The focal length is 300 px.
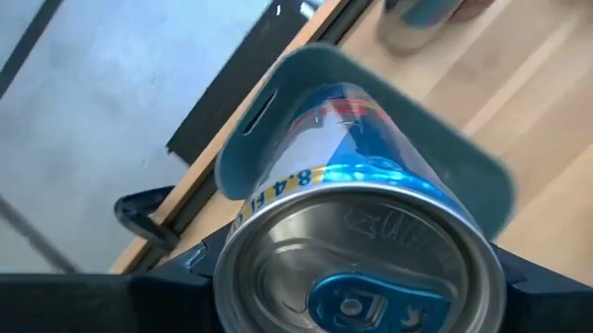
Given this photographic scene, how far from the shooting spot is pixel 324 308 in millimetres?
56

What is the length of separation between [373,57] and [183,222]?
0.26 m

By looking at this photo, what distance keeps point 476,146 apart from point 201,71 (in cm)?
114.7

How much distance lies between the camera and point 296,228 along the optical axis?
54mm

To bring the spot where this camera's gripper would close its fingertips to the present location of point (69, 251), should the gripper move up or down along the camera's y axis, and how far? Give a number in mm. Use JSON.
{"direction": "down", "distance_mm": 343}

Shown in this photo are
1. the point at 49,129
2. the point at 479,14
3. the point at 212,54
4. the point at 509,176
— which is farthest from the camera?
the point at 49,129

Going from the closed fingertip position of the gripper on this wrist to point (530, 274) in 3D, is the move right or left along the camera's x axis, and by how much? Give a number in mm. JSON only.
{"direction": "right", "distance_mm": 37}

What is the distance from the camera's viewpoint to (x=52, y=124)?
1.28 meters

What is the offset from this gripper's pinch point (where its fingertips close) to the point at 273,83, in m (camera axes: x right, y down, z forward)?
(-0.030, -0.088, 0.131)

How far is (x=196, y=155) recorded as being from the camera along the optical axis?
702mm

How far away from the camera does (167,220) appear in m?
0.32

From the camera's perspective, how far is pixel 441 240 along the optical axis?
0.05 m

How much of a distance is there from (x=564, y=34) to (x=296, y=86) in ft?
0.82

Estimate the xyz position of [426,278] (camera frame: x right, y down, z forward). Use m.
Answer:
(0.023, 0.020, 0.054)

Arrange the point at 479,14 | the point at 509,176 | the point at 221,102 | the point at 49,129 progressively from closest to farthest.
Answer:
the point at 509,176
the point at 479,14
the point at 221,102
the point at 49,129

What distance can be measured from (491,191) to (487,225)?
0.03 meters

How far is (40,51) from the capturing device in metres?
1.26

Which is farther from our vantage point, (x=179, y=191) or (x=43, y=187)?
(x=43, y=187)

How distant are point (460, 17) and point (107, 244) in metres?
1.48

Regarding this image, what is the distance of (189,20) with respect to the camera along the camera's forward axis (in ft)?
3.83

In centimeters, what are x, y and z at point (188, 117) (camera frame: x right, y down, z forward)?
(-25.7, -12.1, 69.6)

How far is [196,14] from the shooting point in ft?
3.81

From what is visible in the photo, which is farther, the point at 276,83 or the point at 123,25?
the point at 123,25

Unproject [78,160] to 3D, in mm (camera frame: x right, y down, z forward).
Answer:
(-947, -39, 1273)

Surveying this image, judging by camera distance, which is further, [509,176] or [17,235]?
[17,235]

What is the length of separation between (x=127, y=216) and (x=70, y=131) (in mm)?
1277

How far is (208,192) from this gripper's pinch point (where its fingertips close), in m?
0.23
